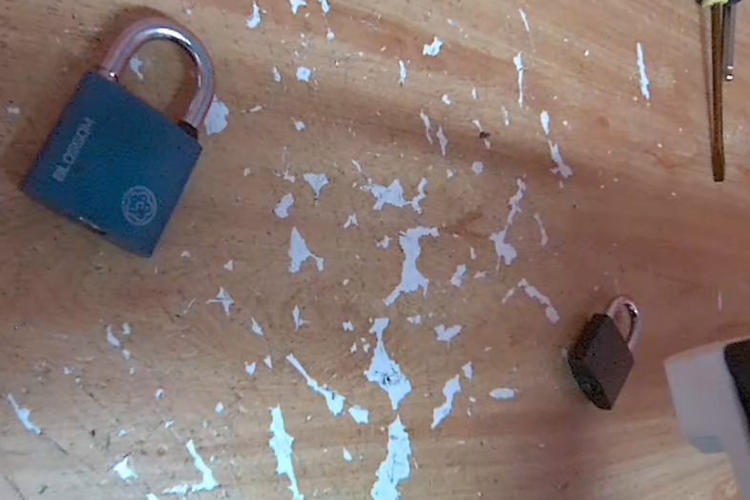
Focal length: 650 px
**Question:** Which direction, right or left, gets the larger blue-grey padlock located at (x=112, y=166) over to the brown padlock located at (x=604, y=353)?
**Answer:** Right

**Question:** In the camera image, is the brown padlock located at (x=604, y=353) up or down from the larger blue-grey padlock located at (x=112, y=166)?
**Answer:** Down

**Question:** Is the larger blue-grey padlock located at (x=112, y=166) closer to the camera or farther from it than the brown padlock located at (x=604, y=353)?
**Answer:** Closer

